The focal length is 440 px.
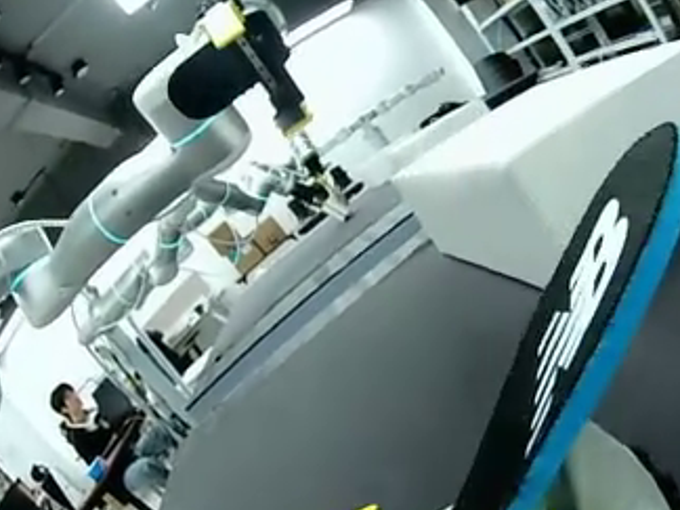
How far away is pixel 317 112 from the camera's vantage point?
4.539 metres

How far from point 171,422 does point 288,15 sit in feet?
13.707

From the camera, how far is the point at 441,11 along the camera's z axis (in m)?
4.400

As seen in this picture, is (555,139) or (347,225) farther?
(347,225)

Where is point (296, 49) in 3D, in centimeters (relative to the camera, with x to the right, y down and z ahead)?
(-58.5, -226.8, 450.7)

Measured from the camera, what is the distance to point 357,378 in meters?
0.514

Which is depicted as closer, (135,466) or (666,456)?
(666,456)

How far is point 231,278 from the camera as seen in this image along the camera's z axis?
14.896 ft

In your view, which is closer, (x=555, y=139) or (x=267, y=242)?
(x=555, y=139)

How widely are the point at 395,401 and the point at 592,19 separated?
417.2 centimetres

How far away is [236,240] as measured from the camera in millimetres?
4363

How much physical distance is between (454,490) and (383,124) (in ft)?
14.892

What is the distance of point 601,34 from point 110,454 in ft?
15.395

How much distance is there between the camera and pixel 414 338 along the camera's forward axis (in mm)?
497

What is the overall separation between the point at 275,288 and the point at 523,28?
13.432 ft

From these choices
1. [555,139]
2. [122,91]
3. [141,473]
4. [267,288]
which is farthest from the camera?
[122,91]

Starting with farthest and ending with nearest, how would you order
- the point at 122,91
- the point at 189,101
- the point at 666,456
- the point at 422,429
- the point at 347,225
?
1. the point at 122,91
2. the point at 347,225
3. the point at 189,101
4. the point at 422,429
5. the point at 666,456

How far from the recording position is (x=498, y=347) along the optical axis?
1.193 feet

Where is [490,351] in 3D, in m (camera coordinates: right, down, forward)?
(0.132, 0.084, 0.367)

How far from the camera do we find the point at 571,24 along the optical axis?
328.1cm

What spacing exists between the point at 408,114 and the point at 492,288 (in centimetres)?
435.8

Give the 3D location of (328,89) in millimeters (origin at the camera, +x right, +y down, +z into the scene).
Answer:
(-202, -1780, 4531)

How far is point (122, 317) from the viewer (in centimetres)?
174.5
